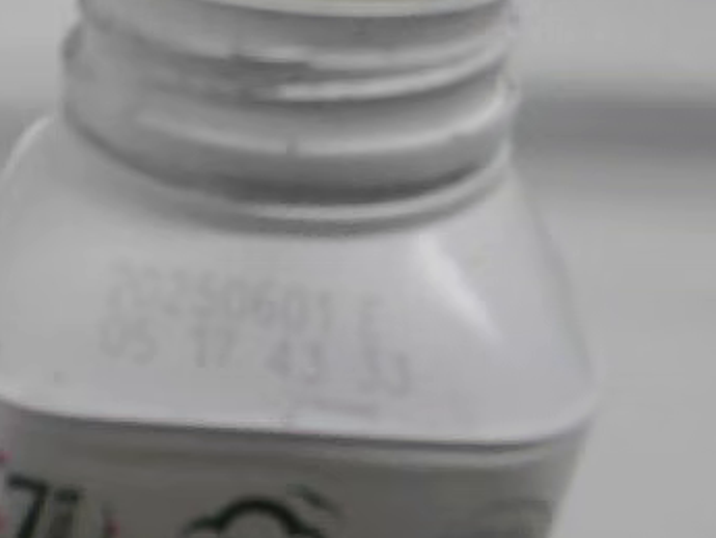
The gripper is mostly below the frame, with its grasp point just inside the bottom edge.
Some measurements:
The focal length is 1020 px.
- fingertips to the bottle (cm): 4.8
